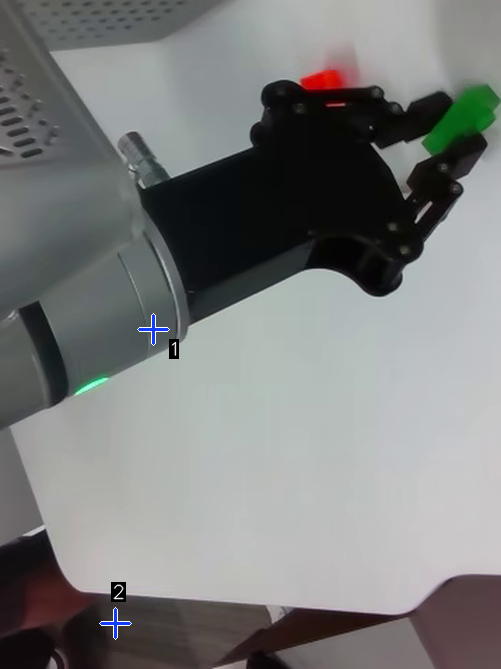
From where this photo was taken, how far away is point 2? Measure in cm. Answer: Around 264.6 cm.
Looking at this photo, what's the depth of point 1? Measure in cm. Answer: The camera is 22.6 cm from point 1.
